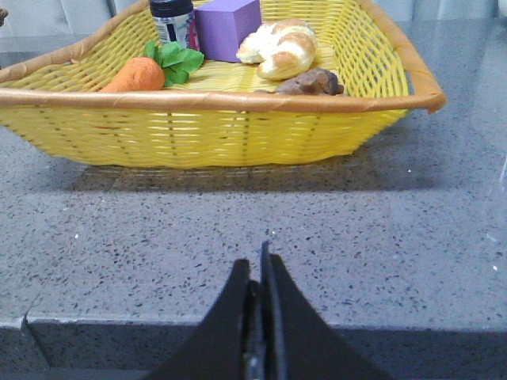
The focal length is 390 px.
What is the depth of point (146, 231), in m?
0.233
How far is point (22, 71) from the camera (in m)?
0.296
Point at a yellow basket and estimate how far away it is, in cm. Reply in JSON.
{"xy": [207, 122], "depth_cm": 22.9}
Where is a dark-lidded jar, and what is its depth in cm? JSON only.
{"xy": [173, 15], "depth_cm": 42.8}
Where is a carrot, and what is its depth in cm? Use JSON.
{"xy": [141, 73], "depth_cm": 36.6}
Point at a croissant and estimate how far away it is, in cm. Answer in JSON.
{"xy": [282, 45], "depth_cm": 41.2}
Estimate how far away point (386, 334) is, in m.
0.172
